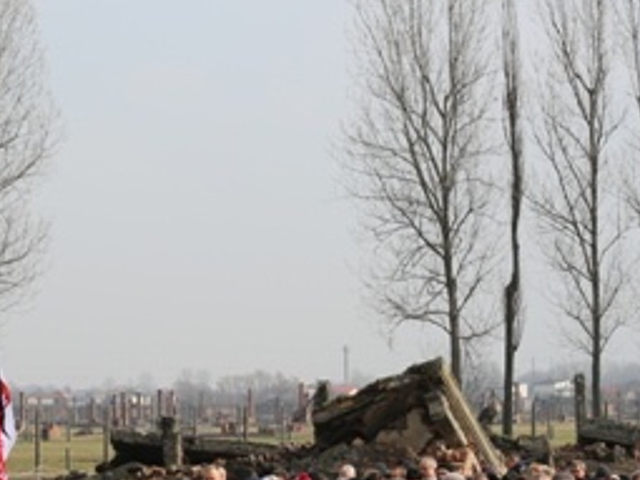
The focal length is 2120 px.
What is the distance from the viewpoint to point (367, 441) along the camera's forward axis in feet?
107

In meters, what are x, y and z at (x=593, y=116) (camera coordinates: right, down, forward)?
(6.04, -2.71, 47.33)

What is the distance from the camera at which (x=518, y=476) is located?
1965 centimetres

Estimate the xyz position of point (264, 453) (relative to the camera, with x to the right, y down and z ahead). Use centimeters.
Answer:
(-89, 345, 3414)

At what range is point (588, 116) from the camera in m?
47.4

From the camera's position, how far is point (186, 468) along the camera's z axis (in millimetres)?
31604

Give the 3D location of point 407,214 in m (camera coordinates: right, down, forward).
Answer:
(1.97, -0.56, 47.76)

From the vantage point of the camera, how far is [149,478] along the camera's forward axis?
30.0 metres

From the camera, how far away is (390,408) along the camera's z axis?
32.6 meters

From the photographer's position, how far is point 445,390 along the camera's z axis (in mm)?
32135

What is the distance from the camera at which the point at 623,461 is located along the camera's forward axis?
111 feet

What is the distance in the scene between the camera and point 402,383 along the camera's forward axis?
3255cm
